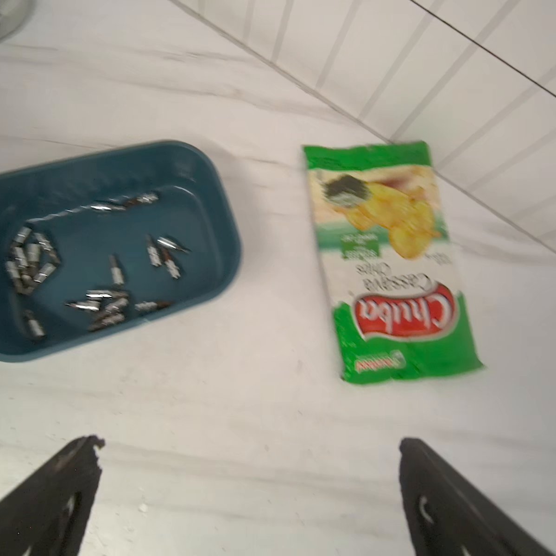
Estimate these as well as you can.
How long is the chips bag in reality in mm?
around 286 millimeters
